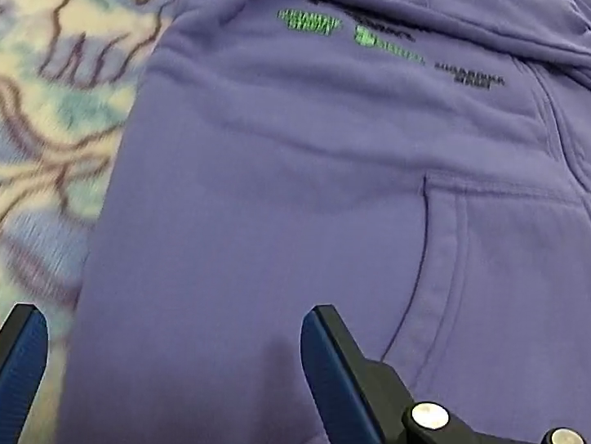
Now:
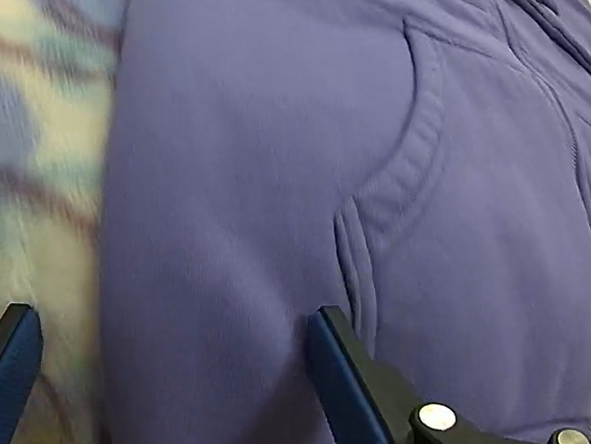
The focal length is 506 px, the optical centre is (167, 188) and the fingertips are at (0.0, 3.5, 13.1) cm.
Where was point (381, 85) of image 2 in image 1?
[377, 286]
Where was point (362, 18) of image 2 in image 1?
[371, 190]
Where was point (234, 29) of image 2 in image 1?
[201, 267]
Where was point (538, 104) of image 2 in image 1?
[581, 240]
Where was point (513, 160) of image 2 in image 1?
[534, 341]
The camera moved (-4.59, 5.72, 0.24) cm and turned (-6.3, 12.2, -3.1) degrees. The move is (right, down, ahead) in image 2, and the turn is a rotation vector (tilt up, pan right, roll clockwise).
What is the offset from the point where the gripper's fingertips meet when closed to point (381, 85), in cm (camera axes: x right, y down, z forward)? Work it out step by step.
Same point in image 1: (377, 286)
Lens distortion: too large to triangulate
Estimated depth ≈ 16.7 cm
Right of the camera ≈ 7.7 cm
Down from the camera ≈ -3.7 cm
Offset = (right, down, depth) - fingertips = (7.7, -3.7, 16.7) - (0.0, 3.5, 13.1) = (7.7, -7.2, 3.6) cm
Would the fingertips close on that exact spot? no
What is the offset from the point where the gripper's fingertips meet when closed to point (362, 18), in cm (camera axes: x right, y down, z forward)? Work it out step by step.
Same point in image 1: (371, 190)
Lens distortion: too large to triangulate
Estimated depth ≈ 19.5 cm
Right of the camera ≈ 8.3 cm
Down from the camera ≈ -7.2 cm
Offset = (right, down, depth) - fingertips = (8.3, -7.2, 19.5) - (0.0, 3.5, 13.1) = (8.3, -10.7, 6.4) cm
Would the fingertips close on that exact spot? no
